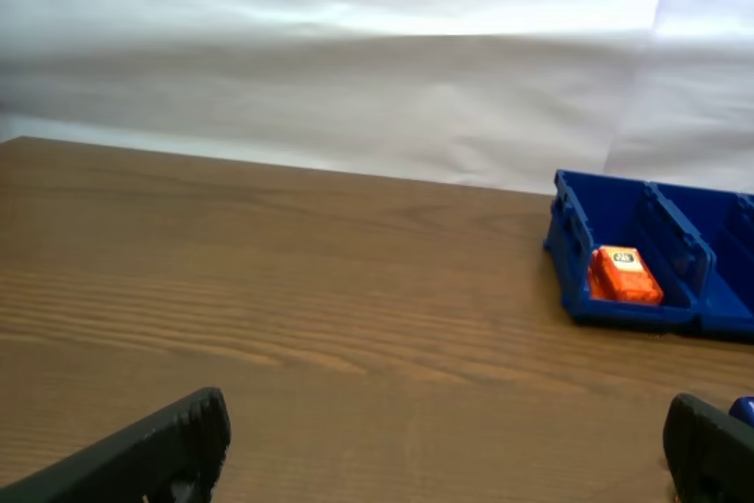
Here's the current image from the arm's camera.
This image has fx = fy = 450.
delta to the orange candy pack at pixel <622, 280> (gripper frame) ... right 14 centimeters; down 11 centimeters; forward 26 centimeters
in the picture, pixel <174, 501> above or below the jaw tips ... below
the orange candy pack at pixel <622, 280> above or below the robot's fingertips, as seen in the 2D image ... above
